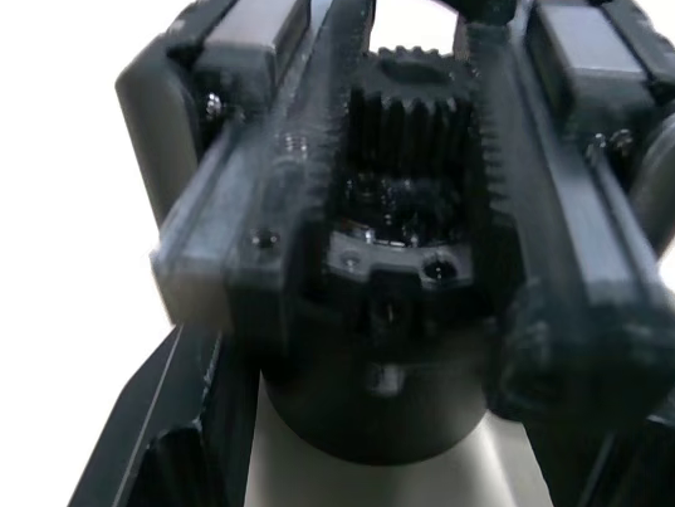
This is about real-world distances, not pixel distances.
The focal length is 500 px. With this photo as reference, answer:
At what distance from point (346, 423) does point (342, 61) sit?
5.3 centimetres

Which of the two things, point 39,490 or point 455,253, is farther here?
point 39,490

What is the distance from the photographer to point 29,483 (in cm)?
8.5

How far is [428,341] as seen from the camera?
59 mm

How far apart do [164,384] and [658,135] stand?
0.07m

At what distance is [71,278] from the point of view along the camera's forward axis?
116 millimetres

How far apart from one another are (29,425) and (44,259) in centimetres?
4.4

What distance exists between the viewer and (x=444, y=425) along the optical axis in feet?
0.25

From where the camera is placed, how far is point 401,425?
0.249ft

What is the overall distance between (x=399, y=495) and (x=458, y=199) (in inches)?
2.14

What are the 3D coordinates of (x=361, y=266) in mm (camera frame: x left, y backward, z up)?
(-3, -56, -1)

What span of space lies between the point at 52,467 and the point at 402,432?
62 millimetres

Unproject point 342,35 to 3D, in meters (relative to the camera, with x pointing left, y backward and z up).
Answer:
(-0.001, -0.067, 0.030)

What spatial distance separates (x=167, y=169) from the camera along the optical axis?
62 millimetres

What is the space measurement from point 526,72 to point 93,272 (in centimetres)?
10.3

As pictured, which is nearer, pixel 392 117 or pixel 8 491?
pixel 392 117

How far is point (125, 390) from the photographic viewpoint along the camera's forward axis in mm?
63

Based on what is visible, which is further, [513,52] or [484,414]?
[484,414]

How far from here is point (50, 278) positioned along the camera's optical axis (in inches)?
4.56

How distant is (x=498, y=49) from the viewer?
0.07 m

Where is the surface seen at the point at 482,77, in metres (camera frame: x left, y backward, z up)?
(-0.018, -0.061, 0.022)
